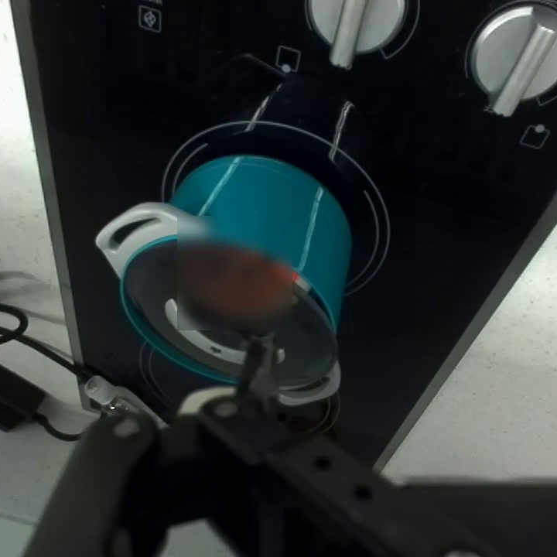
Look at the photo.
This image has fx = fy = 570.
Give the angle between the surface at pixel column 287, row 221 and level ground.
84 degrees.
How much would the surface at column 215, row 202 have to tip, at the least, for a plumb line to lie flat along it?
5 degrees.
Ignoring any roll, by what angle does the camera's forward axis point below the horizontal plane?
42 degrees.
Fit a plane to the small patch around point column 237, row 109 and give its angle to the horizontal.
1 degree.
